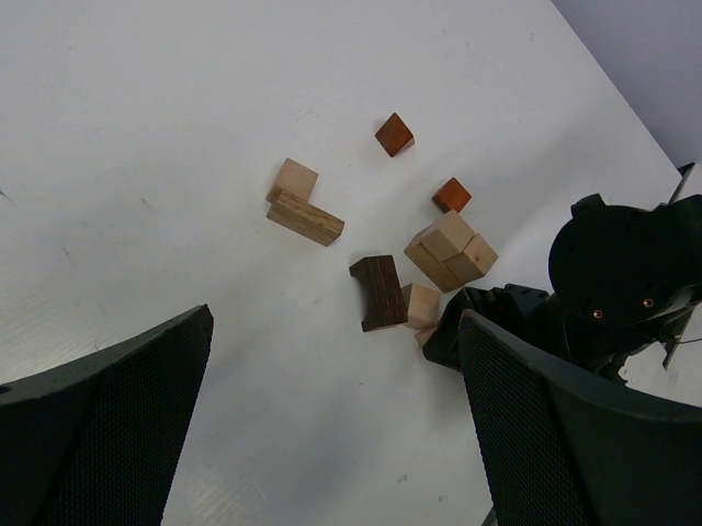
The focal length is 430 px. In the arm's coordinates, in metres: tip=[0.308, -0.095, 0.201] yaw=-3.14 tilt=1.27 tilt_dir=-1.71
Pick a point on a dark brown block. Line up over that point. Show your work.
Dark brown block: at (376, 273)
Going straight down, the gripper lands at: (235, 373)
Offset right in the picture ≈ 0.103 m
Offset up in the picture ≈ 0.086 m
Picture right, in the arm's axes = (cos(yaw), sin(yaw)) = (cos(-3.14), sin(-3.14)) = (-1.000, -0.002)
Picture up, in the arm's axes = (-sin(yaw), cos(yaw)) = (0.002, -1.000)
Move = offset right · picture right + offset up · picture up = 0.103 · (-1.000, -0.002) + 0.086 · (0.002, -1.000) = (-0.103, -0.086) m
Target = tip + move = (0.308, -0.095) + (-0.103, -0.086) = (0.205, -0.181) m
Distance to move = √((-0.103)² + (-0.086)²) = 0.134 m
Lined up before the move (within 0.02 m)? 0.134 ≥ 0.02, so no
